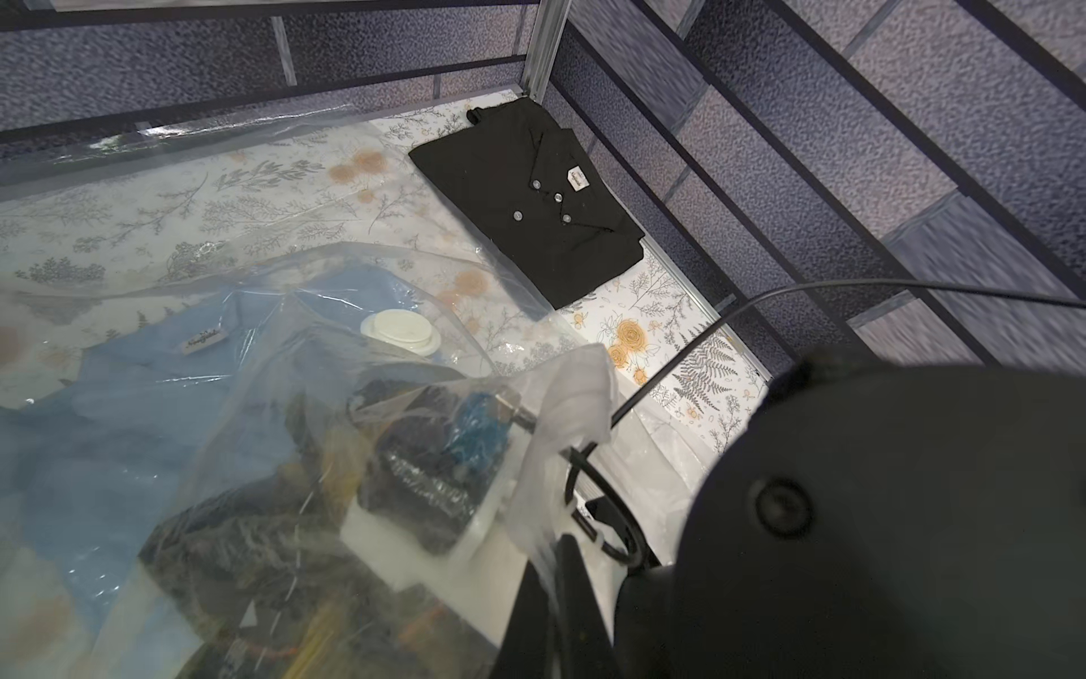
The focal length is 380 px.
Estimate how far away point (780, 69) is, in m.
0.447
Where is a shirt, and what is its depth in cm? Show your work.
Position in the image: (511, 168)
Edges: (472, 127), (617, 274)
Size in pixels = sqrt((617 - 472)**2 + (274 - 127)**2) = 206 px
Real size ~ 28.5 cm
Depth = focal length * real size / size in pixels = 380 * 28.5 / 206 = 52.6 cm
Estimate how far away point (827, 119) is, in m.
0.436
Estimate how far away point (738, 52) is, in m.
0.468
